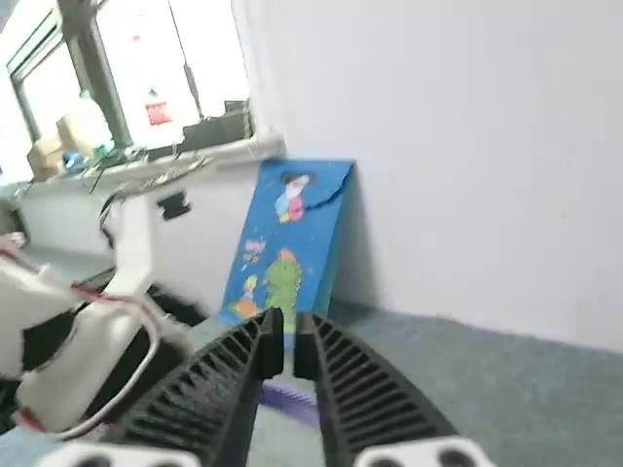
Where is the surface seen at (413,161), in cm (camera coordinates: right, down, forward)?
(11.5, -9.2, 54.9)

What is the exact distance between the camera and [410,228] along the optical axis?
0.58 m

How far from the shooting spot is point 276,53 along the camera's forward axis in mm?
649

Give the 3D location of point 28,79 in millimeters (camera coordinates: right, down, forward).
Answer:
(-1269, -672, 1899)

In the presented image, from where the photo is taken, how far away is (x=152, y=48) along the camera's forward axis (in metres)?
1.02

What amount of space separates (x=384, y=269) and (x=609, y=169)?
307 mm

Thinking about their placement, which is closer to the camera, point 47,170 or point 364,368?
point 364,368

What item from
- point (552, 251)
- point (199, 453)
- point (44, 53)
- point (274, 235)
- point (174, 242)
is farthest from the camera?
point (44, 53)

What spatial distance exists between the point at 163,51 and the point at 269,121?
0.49 metres

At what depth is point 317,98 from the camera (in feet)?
2.04

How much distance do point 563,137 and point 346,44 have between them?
11.32 inches

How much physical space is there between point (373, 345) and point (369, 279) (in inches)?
4.85

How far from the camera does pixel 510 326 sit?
52.8cm

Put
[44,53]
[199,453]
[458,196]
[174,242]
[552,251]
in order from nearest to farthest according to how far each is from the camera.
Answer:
[199,453] < [552,251] < [458,196] < [174,242] < [44,53]

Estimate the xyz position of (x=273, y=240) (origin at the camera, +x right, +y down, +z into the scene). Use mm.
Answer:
(-74, 10, 664)

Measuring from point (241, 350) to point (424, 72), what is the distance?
0.47 meters

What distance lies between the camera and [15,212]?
7.131 feet

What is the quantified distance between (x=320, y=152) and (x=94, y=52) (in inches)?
42.72

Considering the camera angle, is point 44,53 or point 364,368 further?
point 44,53

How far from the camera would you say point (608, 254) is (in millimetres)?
433

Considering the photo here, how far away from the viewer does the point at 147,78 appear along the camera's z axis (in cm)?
100.4

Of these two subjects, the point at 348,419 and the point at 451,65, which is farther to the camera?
the point at 451,65

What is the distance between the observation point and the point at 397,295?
632 mm
